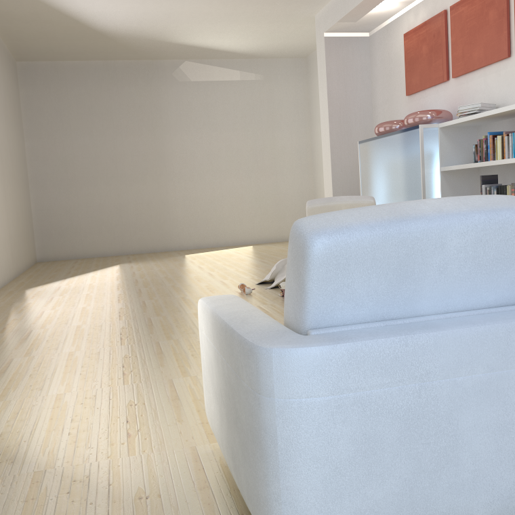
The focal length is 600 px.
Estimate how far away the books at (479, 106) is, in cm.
615.5
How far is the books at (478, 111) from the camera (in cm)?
615.8
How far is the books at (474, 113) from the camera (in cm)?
615.2
